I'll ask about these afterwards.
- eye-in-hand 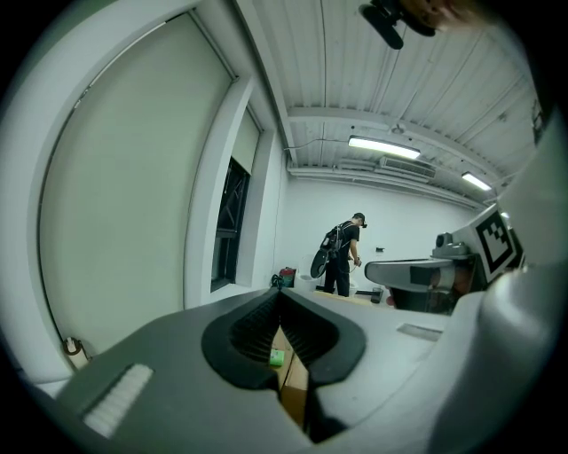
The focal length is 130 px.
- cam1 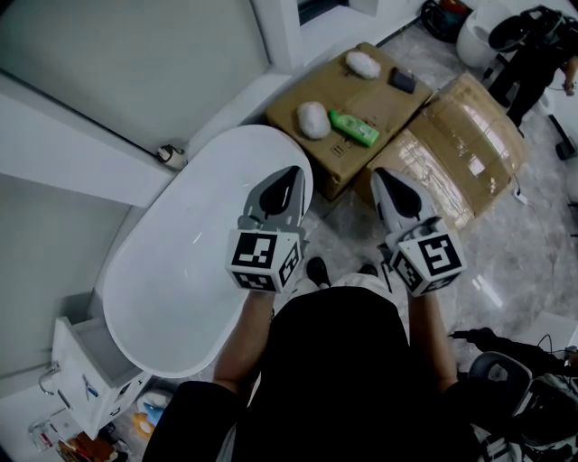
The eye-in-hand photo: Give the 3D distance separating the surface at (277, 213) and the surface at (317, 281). 1.52 m
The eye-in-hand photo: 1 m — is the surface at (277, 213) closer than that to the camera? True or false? false
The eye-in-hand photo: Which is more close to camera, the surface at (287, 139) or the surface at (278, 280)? the surface at (287, 139)
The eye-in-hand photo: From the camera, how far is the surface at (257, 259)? 1.68 m
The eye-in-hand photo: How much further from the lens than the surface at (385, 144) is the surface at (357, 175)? 0.99 m
